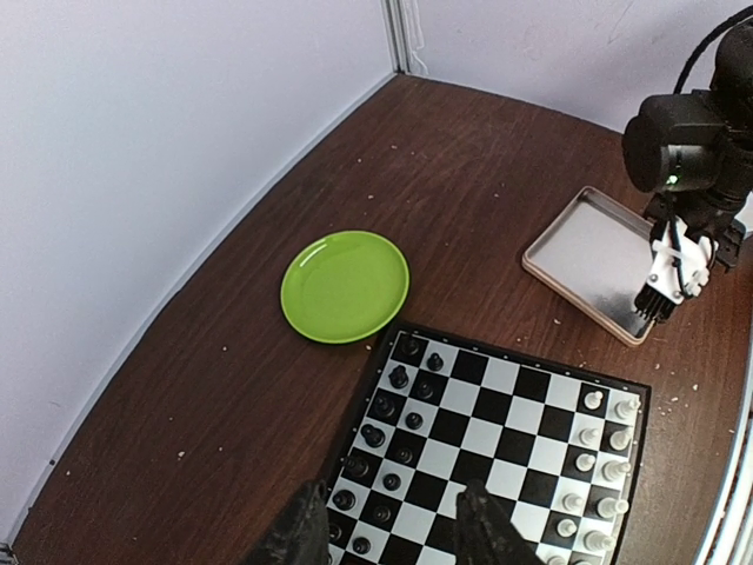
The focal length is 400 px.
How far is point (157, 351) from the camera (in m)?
0.465
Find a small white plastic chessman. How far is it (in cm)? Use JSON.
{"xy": [610, 506], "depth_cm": 27.6}
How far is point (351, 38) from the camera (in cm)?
61.5
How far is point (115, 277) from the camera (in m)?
0.441
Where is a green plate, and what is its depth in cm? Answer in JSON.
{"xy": [346, 285], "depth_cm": 46.1}
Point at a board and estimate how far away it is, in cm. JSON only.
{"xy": [506, 414], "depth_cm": 34.6}
